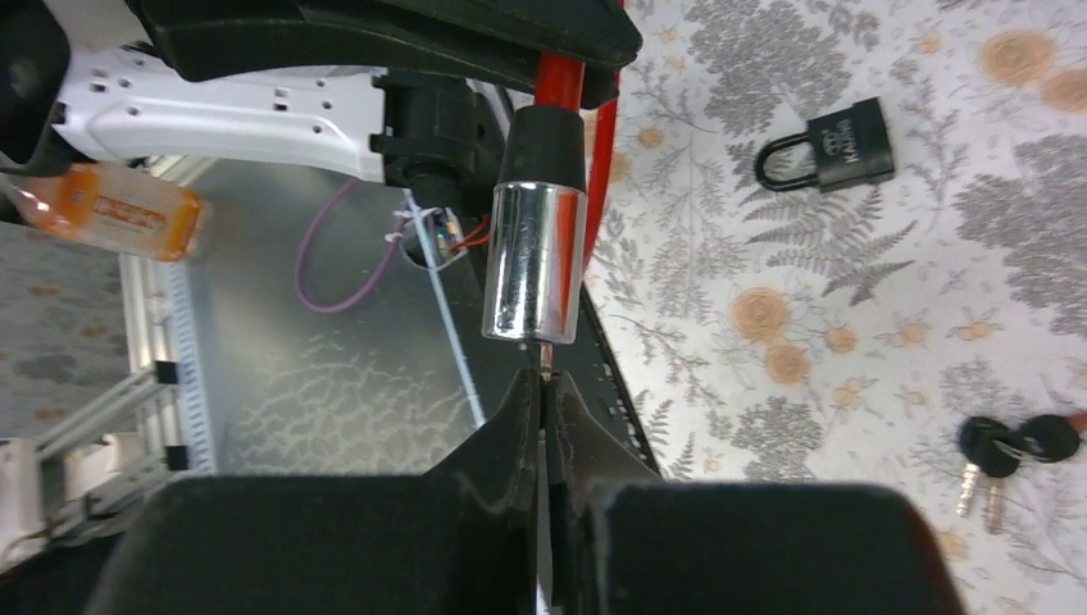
If a gripper carried one of them right in front of its camera, which would leave more of the scene visible, the black padlock located at 847,137 or the chrome cylinder located at 537,217?
(1) the black padlock
(2) the chrome cylinder
(2) the chrome cylinder
When resizing the outline of the black padlock located at 847,137 to match the chrome cylinder located at 537,217, would a scale factor above 1 be an error?
(1) no
(2) yes
(2) yes
Pulling the key located at 1047,432 to centre it in the picture: is the leading edge its right or left side?
(1) left
(2) right
(1) left
Suppose a camera move to centre the key located at 1047,432 is too large. Which side of centre will the key located at 1047,432 end up on, left or right?
(1) right
(2) left
(2) left
If both were identical tools, which would look larger to this wrist camera, the key located at 1047,432 or the chrome cylinder located at 537,217?
(1) the key
(2) the chrome cylinder
(2) the chrome cylinder
Is the black padlock located at 847,137's pixel column index in the image higher than the chrome cylinder located at 537,217's?
(1) no
(2) yes
(2) yes
